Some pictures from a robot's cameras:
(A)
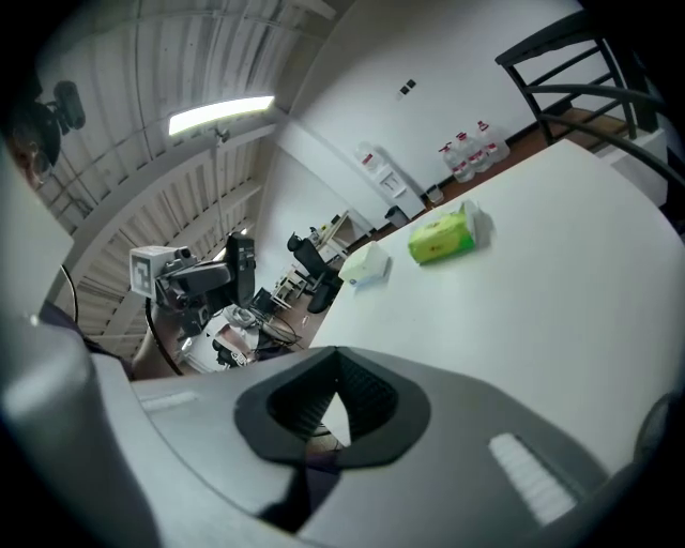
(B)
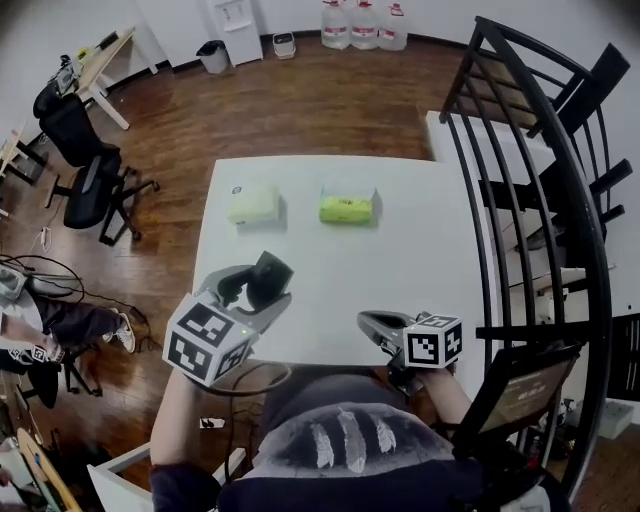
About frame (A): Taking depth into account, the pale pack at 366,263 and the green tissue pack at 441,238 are 21 cm apart.
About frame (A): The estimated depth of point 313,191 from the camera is 310 cm.
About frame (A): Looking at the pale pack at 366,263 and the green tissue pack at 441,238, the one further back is the pale pack.
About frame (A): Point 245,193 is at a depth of 316 cm.
